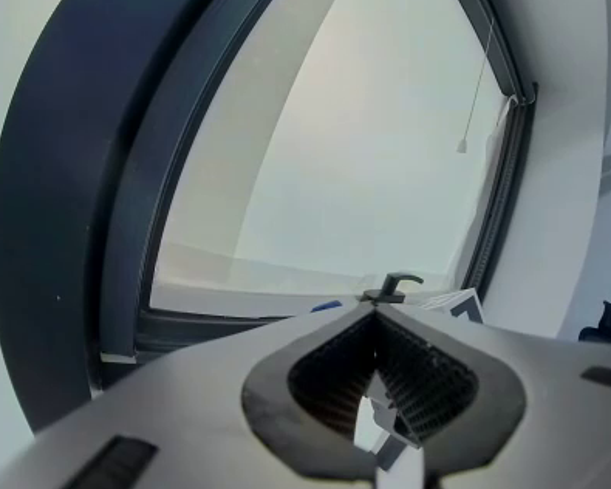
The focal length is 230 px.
depth check: point (x=444, y=58) vs point (x=483, y=294), which is farther
Format: JSON
Answer:
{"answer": "point (x=483, y=294)"}
Is point (x=577, y=223) out past 8 inches from the camera? Format: JSON
Answer:
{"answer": true}
Distance from point (x=174, y=160) to point (x=489, y=167) (inches)? Format: JSON
Answer:
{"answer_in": 31.3}
i need the depth for point (x=174, y=160)
Use inches. Format: JSON
Answer:
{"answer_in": 7.1}
What's the straight distance from point (x=364, y=42) over to point (x=483, y=294) (inches)? Format: JSON
Answer:
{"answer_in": 30.8}
Along the viewing direction, how far away is point (x=364, y=42) (inches)? Format: JSON
Answer:
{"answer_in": 10.0}
